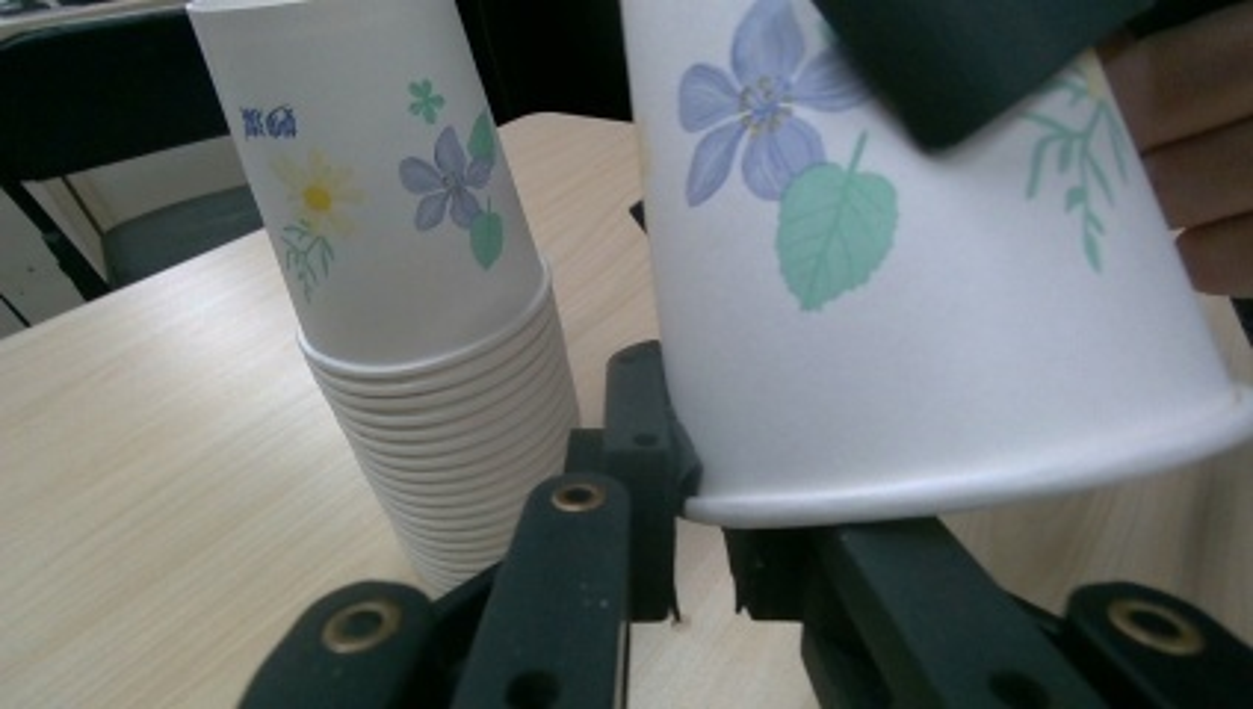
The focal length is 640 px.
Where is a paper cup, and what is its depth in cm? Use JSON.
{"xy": [347, 78], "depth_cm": 12.7}
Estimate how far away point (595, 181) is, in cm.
50.5
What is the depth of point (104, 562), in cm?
24.7
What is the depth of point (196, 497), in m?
0.271
